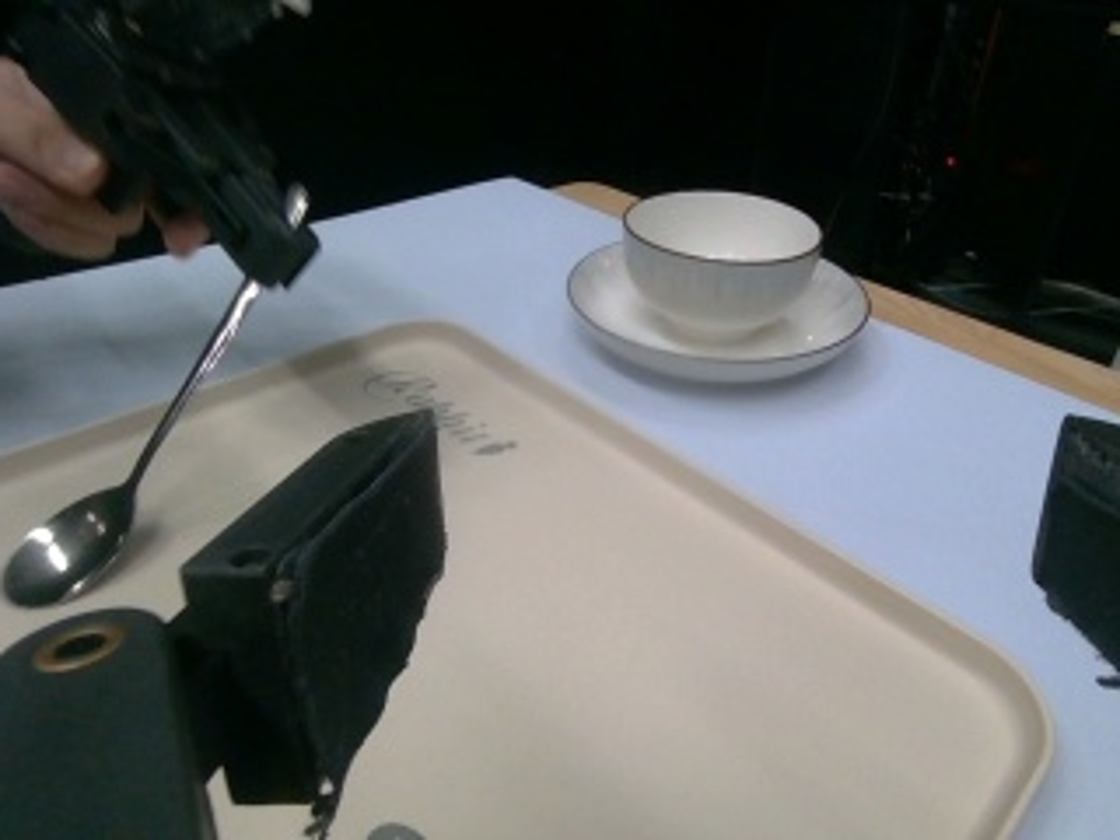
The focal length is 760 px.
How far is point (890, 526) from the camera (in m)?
0.335
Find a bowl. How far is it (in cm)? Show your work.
Pixel: (705, 288)
Opposite edges: (628, 266), (813, 266)
Span in pixels = 813 - 628 = 185 px
Real span: about 10.0 cm
Distance = focal length * real span / span in pixels = 760 * 10.0 / 185 = 41.1 cm
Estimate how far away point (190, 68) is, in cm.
31.3
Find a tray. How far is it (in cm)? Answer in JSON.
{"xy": [673, 684], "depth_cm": 25.9}
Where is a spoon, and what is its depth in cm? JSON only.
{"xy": [64, 554], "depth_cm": 28.0}
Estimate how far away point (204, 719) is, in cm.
6.6
